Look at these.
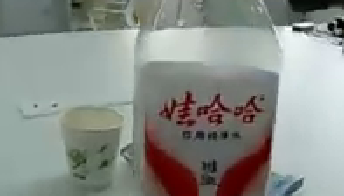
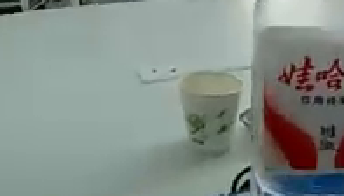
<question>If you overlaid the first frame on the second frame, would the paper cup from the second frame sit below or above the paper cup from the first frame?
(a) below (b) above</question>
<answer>b</answer>
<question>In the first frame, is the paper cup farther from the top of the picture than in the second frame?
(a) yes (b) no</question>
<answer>a</answer>
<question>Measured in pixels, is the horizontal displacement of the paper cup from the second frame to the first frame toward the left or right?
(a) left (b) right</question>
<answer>a</answer>
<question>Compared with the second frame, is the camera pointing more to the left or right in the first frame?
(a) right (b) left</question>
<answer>a</answer>
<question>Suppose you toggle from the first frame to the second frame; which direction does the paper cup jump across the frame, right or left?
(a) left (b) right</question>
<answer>b</answer>
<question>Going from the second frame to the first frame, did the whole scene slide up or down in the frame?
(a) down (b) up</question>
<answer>a</answer>
